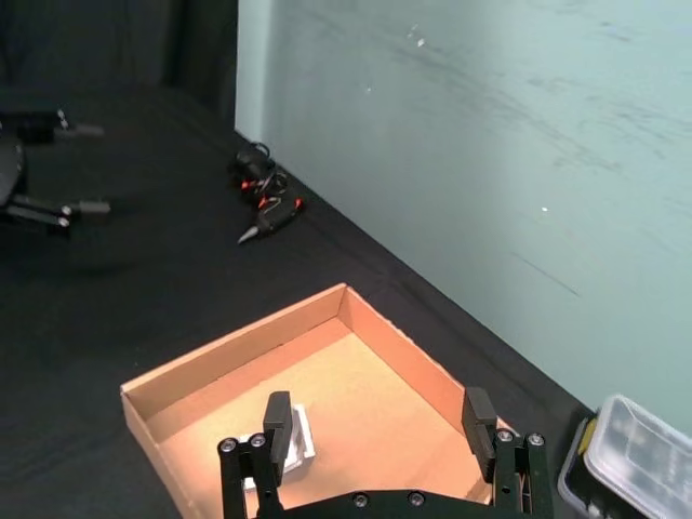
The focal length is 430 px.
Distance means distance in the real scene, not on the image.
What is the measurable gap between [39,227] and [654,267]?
0.67 m

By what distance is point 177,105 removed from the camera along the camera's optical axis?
690 mm

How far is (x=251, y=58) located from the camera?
995mm

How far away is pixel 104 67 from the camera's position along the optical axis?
725 mm

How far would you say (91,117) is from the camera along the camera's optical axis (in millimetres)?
598

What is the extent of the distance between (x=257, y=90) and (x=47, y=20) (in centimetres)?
47.5

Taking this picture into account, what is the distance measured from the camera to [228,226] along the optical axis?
482 mm

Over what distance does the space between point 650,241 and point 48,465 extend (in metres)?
0.67

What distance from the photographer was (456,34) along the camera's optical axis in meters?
0.66

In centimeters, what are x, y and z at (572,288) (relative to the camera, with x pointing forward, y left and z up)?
(64.2, -34.4, -4.2)

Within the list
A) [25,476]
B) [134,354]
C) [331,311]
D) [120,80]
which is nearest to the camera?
[25,476]

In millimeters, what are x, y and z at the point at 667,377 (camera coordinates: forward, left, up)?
(584, -447, -163)

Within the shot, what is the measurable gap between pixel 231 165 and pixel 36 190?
20.7 cm

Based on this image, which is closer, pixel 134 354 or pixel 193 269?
pixel 134 354

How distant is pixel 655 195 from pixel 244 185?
511mm

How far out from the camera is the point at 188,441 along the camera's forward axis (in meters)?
0.28

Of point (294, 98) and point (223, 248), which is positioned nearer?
point (223, 248)

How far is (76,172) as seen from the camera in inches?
19.20

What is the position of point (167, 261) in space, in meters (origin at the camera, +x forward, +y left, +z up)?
(0.415, 0.174, -0.001)

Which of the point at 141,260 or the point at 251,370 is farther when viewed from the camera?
the point at 141,260

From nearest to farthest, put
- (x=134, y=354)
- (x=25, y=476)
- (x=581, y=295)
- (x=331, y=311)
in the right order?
(x=25, y=476) < (x=134, y=354) < (x=331, y=311) < (x=581, y=295)

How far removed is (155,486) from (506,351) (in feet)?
1.09

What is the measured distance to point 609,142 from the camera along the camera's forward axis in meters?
0.55
